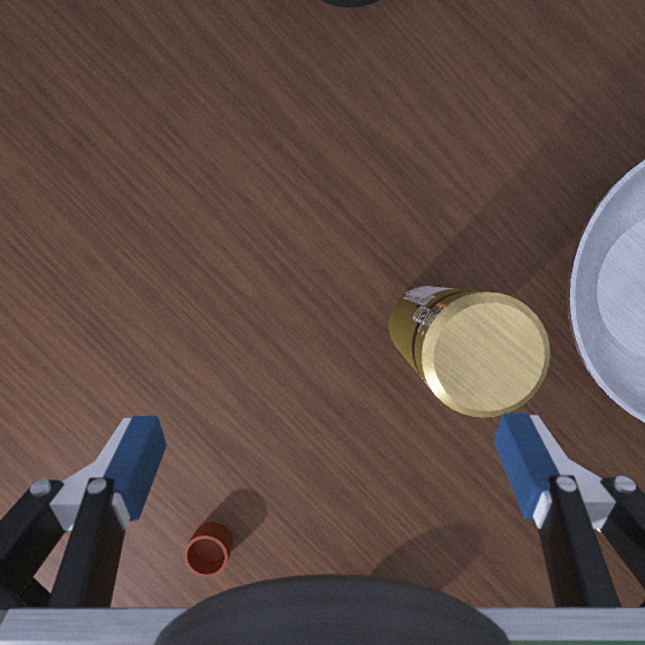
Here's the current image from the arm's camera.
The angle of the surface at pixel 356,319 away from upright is 90°.
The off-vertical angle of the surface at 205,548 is 90°.
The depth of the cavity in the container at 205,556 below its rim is 1.4 cm.
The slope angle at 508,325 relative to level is 0°.
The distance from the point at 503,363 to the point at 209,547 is 26.5 cm.
